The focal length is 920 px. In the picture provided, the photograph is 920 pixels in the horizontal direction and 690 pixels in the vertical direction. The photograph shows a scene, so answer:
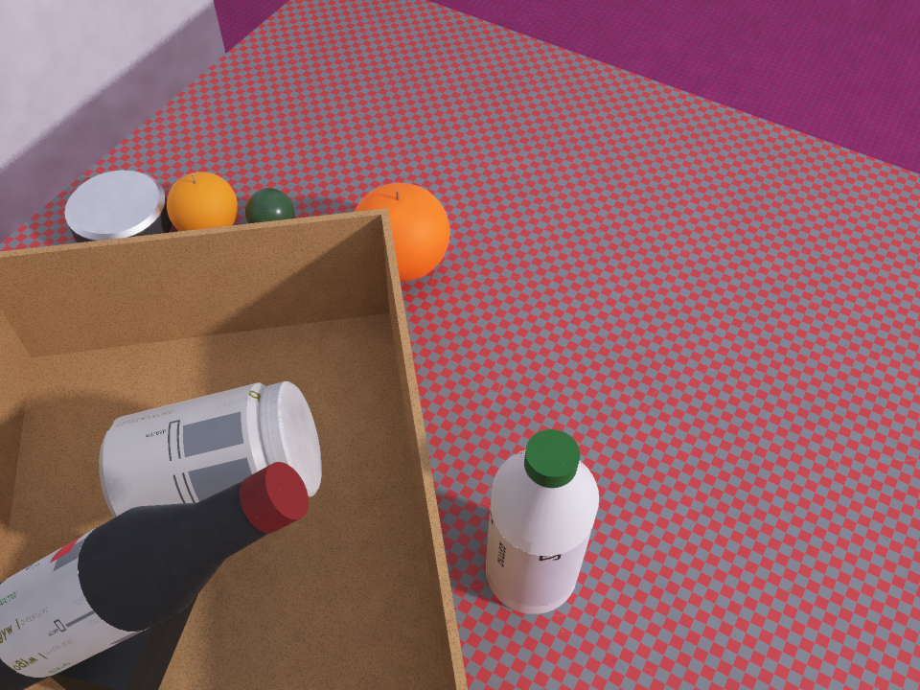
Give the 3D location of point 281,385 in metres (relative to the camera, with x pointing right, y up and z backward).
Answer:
(-0.109, -0.025, -0.560)

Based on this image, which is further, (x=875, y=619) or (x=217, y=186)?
(x=217, y=186)

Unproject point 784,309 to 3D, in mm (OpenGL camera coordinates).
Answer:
(274, 30, -775)

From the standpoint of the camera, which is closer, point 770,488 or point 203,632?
point 203,632

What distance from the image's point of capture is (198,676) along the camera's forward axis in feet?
1.933

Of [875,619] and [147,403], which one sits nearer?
[875,619]

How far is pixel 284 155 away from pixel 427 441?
346 millimetres

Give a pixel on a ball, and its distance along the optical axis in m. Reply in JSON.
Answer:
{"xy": [268, 206], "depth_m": 0.785}

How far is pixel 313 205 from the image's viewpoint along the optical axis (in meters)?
0.841

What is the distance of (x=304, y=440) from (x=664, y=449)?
28.0 centimetres

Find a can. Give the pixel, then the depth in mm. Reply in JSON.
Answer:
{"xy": [117, 207], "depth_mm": 789}

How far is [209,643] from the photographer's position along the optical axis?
601 millimetres

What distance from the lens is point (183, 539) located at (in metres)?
0.449

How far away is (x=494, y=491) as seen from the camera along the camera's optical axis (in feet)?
1.782

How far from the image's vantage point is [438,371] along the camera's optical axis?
73.4 cm

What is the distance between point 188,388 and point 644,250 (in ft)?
1.330

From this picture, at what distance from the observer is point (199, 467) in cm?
53.7

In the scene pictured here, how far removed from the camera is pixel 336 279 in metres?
0.720

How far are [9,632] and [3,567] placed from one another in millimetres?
167
